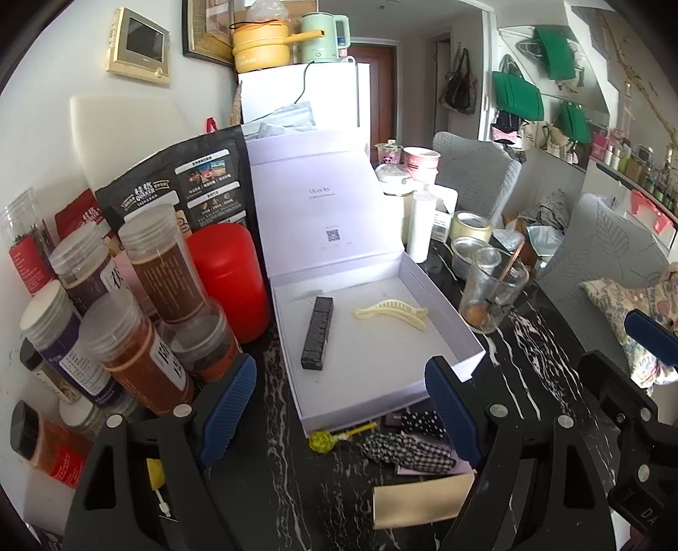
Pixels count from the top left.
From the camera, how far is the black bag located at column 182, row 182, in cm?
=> 29.7
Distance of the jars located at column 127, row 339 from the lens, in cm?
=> 13.6
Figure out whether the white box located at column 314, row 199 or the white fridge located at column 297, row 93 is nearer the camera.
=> white box
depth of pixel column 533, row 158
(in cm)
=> 157.3
